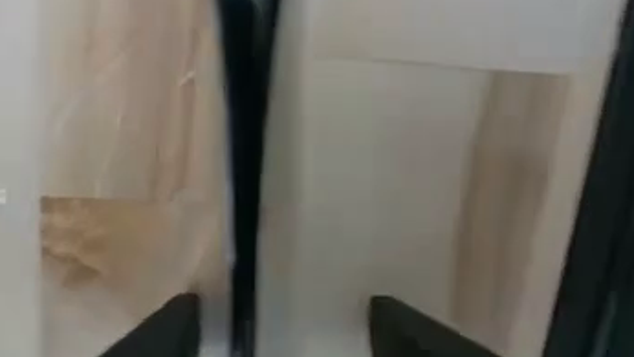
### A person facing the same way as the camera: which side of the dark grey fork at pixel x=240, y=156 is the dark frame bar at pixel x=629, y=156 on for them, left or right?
right

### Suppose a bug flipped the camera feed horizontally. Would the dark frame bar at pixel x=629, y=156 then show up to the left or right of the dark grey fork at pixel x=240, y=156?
left

